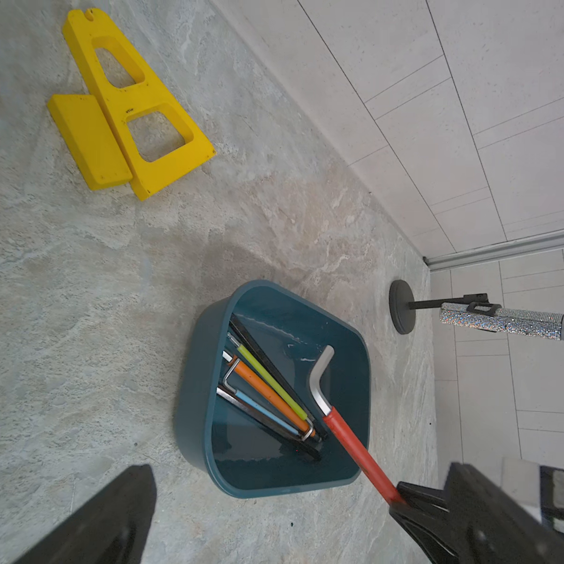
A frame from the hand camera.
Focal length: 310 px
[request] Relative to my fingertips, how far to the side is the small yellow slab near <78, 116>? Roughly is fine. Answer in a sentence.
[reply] To be in line with the small yellow slab near <78, 116>, the fingertips should slide 16cm to the left.
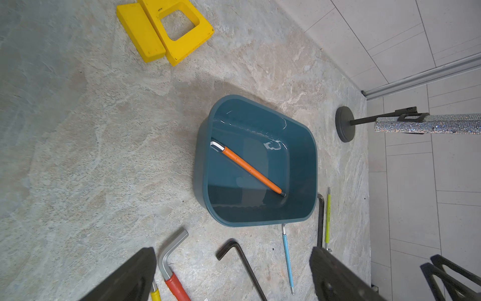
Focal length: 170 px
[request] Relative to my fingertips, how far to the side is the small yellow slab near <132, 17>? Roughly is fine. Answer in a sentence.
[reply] To be in line with the small yellow slab near <132, 17>, the fingertips should slide 12cm to the left.
